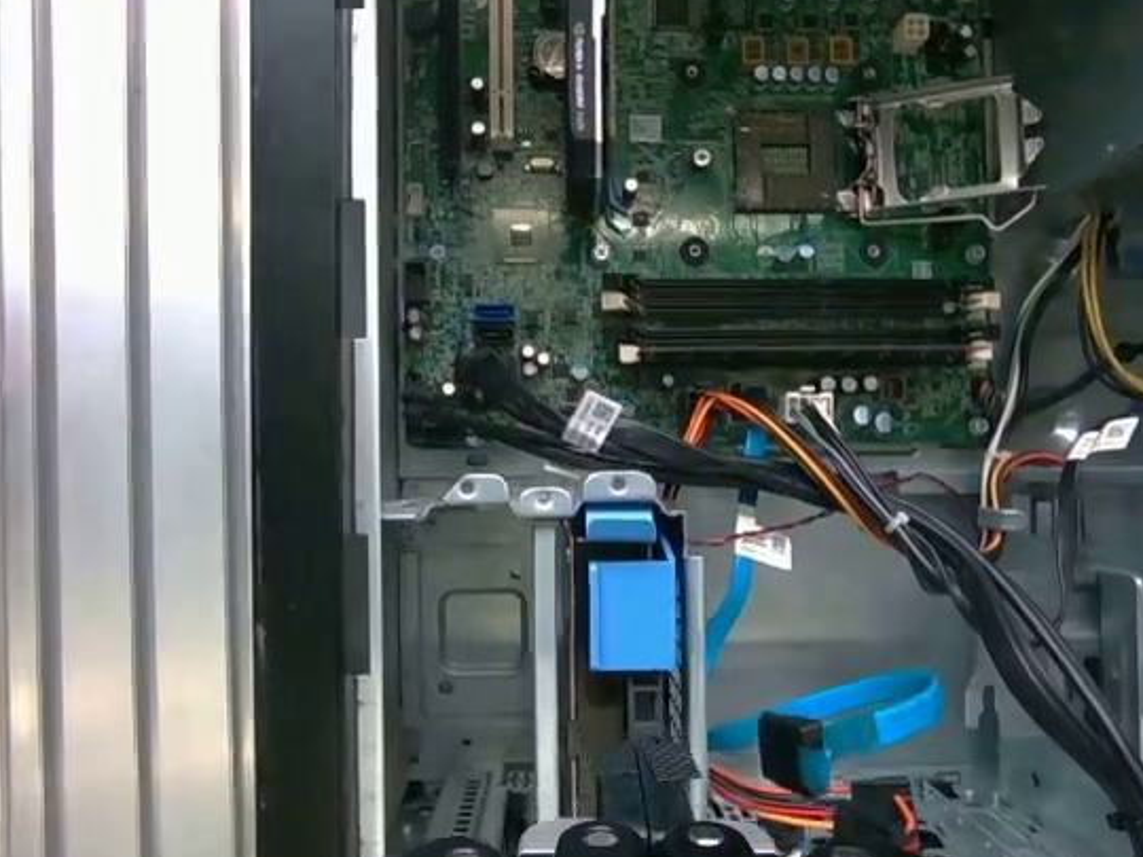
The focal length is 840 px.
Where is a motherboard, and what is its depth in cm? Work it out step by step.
Position in the image: (661, 195)
Edges: (401, 191), (952, 196)
Size in the image = sqrt((952 - 401)^2 + (196 - 191)^2) = 551 px
Real size: about 22.0 cm
Distance = focal length * real size / size in the image = 840 * 22.0 / 551 = 33.5 cm
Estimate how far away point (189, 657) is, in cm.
35.6
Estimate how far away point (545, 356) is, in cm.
33.1
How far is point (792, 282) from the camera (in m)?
0.340
